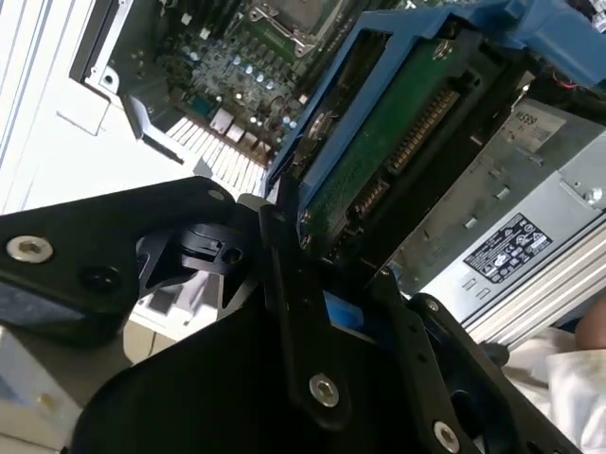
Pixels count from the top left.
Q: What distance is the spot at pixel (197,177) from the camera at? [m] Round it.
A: 0.11 meters
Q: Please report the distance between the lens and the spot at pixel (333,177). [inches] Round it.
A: 5 inches
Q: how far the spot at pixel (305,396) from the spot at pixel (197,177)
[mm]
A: 74 millimeters
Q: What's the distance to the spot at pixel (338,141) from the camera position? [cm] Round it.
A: 13 centimeters
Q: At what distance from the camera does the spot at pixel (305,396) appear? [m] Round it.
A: 0.06 meters
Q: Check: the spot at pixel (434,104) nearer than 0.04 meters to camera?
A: no
